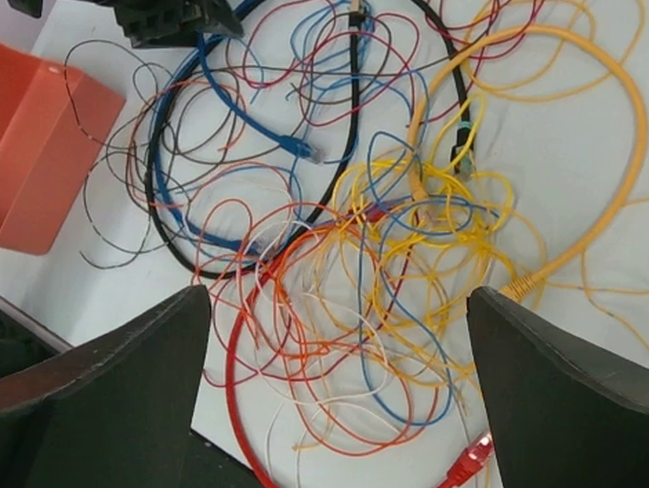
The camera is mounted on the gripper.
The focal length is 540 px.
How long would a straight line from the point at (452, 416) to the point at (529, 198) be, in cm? 16 cm
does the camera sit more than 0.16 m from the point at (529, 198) yes
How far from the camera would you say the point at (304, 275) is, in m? 0.43 m
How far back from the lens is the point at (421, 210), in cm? 40 cm
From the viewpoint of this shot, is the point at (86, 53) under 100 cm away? yes
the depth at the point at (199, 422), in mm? 442 mm
